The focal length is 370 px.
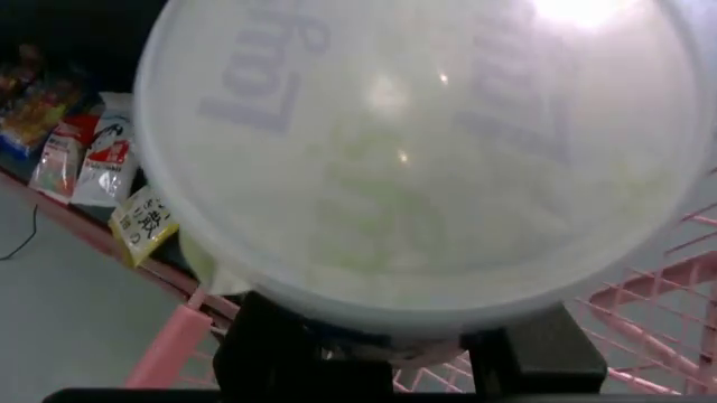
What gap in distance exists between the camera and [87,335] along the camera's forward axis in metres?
1.127

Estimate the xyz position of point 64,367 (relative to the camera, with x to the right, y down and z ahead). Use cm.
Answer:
(-85.9, 48.2, 110.0)

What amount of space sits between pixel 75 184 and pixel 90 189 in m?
0.066

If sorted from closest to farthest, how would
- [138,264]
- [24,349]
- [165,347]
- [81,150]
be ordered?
1. [165,347]
2. [138,264]
3. [81,150]
4. [24,349]

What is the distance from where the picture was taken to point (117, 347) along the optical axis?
107.2cm

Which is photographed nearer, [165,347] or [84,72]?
[165,347]

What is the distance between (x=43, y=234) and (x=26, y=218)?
0.485 ft

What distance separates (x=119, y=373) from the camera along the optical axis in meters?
1.033

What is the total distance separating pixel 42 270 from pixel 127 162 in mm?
1032

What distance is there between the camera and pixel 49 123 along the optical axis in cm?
76.3

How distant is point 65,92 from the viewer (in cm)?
80.4

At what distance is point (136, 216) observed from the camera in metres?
0.566

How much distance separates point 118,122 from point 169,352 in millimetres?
576

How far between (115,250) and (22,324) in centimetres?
100.3

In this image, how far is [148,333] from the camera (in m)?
1.058

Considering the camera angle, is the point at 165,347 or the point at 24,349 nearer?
the point at 165,347

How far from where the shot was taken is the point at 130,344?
1.062 meters

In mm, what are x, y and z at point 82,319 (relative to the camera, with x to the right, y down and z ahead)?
(-855, 360, 1162)

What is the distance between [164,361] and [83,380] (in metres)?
1.124

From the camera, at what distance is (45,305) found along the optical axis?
1233mm

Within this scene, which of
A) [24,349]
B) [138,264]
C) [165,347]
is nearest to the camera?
[165,347]

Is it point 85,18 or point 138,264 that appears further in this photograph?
point 85,18

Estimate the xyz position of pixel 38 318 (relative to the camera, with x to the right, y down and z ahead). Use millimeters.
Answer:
(-1035, 372, 1217)
